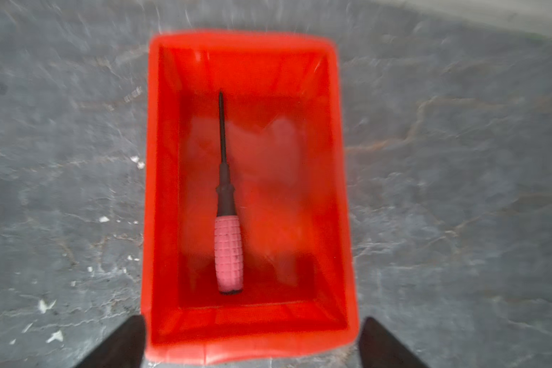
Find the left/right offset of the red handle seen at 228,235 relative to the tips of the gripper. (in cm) left: 1.7 centimeters
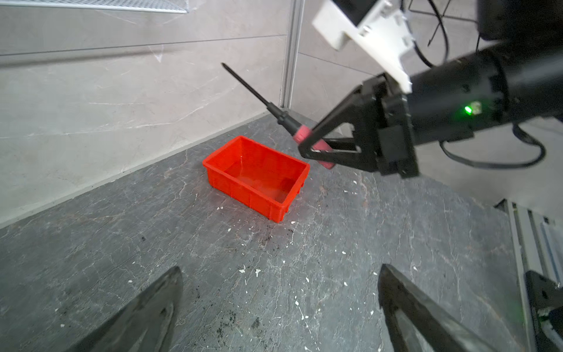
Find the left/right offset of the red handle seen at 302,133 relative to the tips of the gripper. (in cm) right: 2.4 centimeters
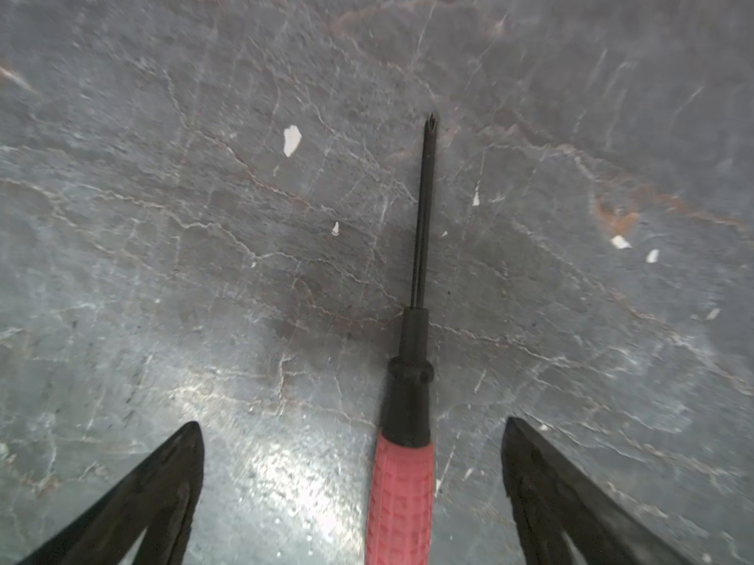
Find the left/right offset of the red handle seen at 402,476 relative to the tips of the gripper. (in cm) right: 1.6 centimeters
